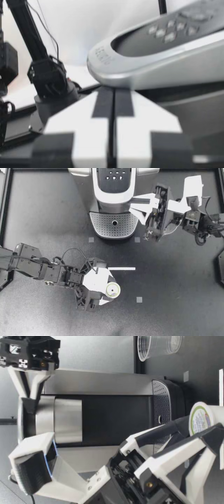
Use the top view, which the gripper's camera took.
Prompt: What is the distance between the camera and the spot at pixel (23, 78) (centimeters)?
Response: It's 92 centimeters away.

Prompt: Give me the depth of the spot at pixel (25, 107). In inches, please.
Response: It's 32 inches away.

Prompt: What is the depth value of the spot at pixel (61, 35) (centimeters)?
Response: About 94 centimeters from the camera.

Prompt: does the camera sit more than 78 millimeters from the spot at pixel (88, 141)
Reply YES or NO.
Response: NO

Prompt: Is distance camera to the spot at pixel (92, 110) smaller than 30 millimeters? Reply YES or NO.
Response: NO

